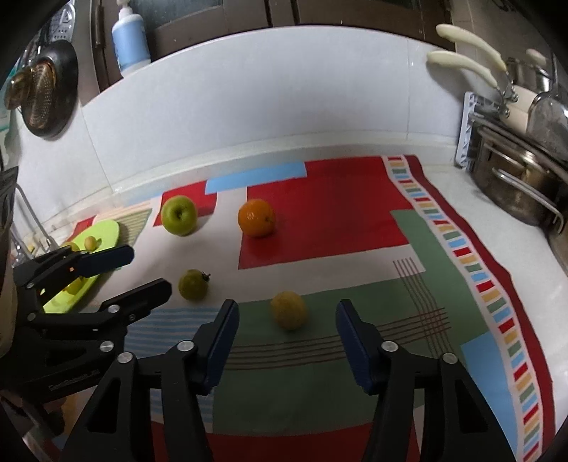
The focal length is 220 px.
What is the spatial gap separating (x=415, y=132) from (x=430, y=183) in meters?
0.118

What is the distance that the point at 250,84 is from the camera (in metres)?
0.259

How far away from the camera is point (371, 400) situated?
0.355 feet

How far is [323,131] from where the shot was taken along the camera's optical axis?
0.321 meters

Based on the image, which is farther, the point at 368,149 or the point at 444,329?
the point at 368,149

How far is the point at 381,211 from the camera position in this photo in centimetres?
24.5

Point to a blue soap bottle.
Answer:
[130,39]

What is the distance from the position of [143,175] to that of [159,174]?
0.130 feet

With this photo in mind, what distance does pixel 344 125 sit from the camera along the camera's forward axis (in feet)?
1.031

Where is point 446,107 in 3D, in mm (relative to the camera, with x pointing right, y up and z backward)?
(306, 262, -273)

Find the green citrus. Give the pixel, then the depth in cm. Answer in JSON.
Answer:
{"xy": [192, 284], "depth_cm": 17.5}

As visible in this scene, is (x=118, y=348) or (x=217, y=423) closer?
(x=118, y=348)

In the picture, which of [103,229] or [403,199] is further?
[103,229]

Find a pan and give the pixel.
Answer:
(67, 86)

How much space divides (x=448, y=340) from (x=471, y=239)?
5.57 inches

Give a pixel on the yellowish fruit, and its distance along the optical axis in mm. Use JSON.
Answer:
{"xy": [288, 310], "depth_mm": 148}

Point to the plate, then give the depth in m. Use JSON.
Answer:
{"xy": [107, 229], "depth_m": 0.284}

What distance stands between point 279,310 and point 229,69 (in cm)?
32.5

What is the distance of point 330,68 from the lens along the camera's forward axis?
0.806 ft

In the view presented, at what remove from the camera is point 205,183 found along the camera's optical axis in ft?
1.065

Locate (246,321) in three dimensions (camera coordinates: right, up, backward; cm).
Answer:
(-3.3, -6.2, -16.7)

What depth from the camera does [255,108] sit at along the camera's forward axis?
0.287 m

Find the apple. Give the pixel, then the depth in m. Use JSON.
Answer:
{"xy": [178, 215], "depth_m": 0.240}
